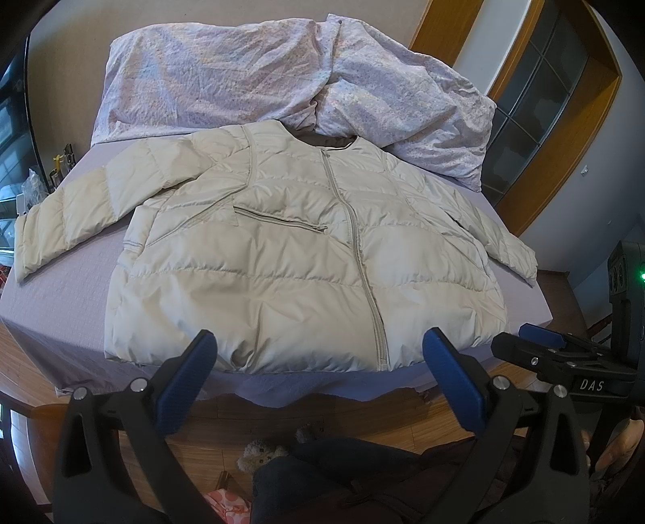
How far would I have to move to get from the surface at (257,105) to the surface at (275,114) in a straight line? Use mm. 47 millimetres
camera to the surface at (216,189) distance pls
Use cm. 30.6 centimetres
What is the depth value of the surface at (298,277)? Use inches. 10.0 inches
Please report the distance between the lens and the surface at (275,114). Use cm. 48.3 centimetres
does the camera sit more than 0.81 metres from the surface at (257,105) no
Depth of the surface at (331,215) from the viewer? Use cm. 34.2 centimetres
